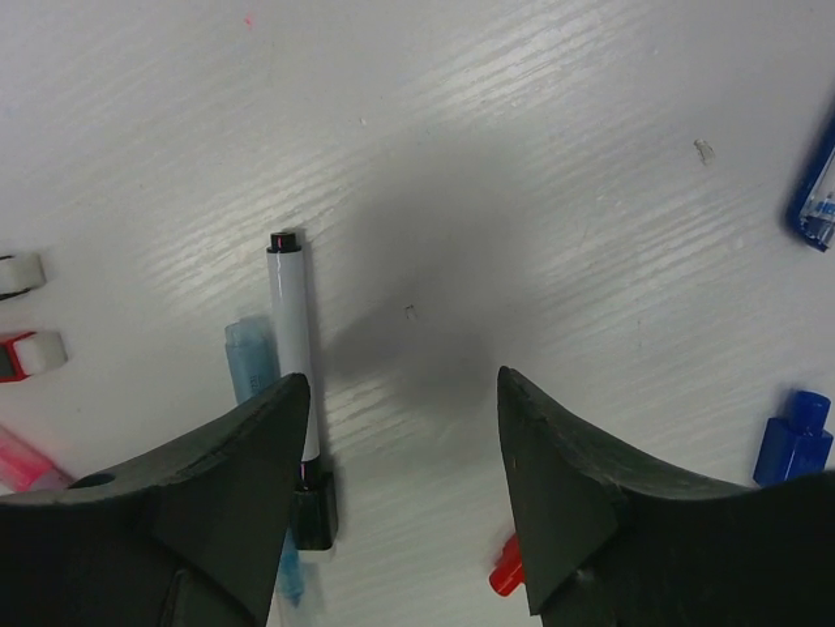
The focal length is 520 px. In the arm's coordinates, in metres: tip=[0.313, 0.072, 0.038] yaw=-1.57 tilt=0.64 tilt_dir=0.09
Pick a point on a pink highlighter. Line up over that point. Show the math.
Pink highlighter: at (28, 470)
Spot straight below the gripper: (405, 371)
Gap right in the picture ≈ -0.128 m
Gap up in the picture ≈ -0.035 m
Picture right, in the arm's axes = (cos(yaw), sin(yaw)) = (cos(-1.57), sin(-1.57)) = (0.001, -1.000)
Picture up, in the arm's axes = (-sin(yaw), cos(yaw)) = (1.000, 0.001)
Move = gap right × picture right + gap up × picture up = -0.128 × (0.001, -1.000) + (-0.035) × (1.000, 0.001) = (-0.035, 0.128) m
Goal = tip + move = (0.313, 0.072) + (-0.035, 0.128) = (0.278, 0.200) m
Length of the move = √((-0.035)² + 0.128²) = 0.133 m
Already lined up (within 0.02 m)? 0.133 ≥ 0.02, so no
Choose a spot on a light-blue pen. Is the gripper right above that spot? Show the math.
Light-blue pen: at (251, 358)
Spot straight below the gripper: (405, 371)
Gap right in the picture ≈ -0.045 m
Gap up in the picture ≈ 0.006 m
Picture right, in the arm's axes = (cos(yaw), sin(yaw)) = (cos(-1.57), sin(-1.57)) = (0.001, -1.000)
Picture up, in the arm's axes = (-sin(yaw), cos(yaw)) = (1.000, 0.001)
Move = gap right × picture right + gap up × picture up = -0.045 × (0.001, -1.000) + 0.006 × (1.000, 0.001) = (0.006, 0.045) m
Goal = tip + move = (0.313, 0.072) + (0.006, 0.045) = (0.319, 0.117) m
Length of the move = √(0.006² + 0.045²) = 0.045 m
Lined up (within 0.02 m)? 0.045 ≥ 0.02, so no
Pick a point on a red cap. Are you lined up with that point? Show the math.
Red cap: at (509, 574)
Spot straight below the gripper: (405, 371)
Gap right in the picture ≈ 0.034 m
Gap up in the picture ≈ -0.072 m
Picture right, in the arm's axes = (cos(yaw), sin(yaw)) = (cos(-1.57), sin(-1.57)) = (0.001, -1.000)
Picture up, in the arm's axes = (-sin(yaw), cos(yaw)) = (1.000, 0.001)
Move = gap right × picture right + gap up × picture up = 0.034 × (0.001, -1.000) + (-0.072) × (1.000, 0.001) = (-0.072, -0.034) m
Goal = tip + move = (0.313, 0.072) + (-0.072, -0.034) = (0.241, 0.038) m
Length of the move = √((-0.072)² + (-0.034)²) = 0.080 m
Lined up (within 0.02 m)? 0.080 ≥ 0.02, so no
